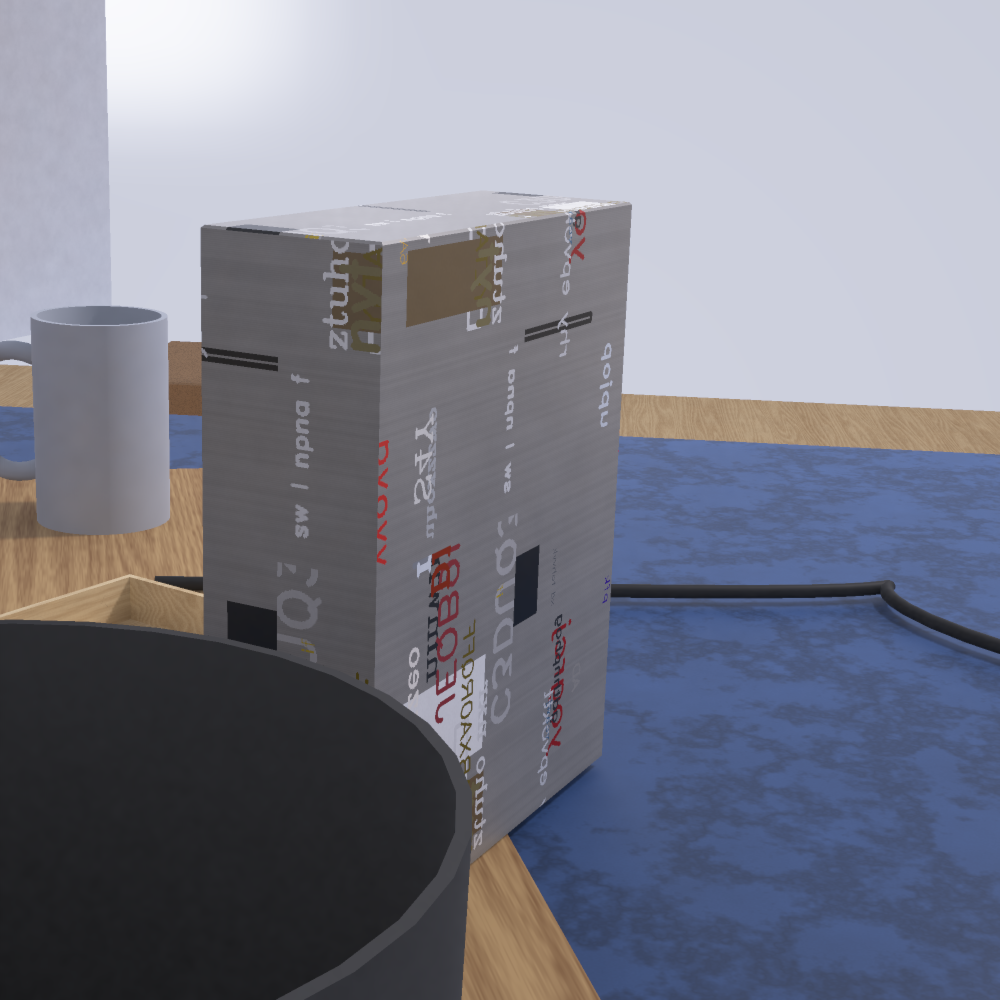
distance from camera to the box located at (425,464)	483 mm
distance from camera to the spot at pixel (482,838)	554 mm
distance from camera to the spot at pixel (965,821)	601 mm
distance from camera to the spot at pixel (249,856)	410 mm
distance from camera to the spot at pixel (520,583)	551 mm
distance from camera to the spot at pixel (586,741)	621 mm
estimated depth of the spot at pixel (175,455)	1073 mm
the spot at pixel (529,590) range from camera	558 mm
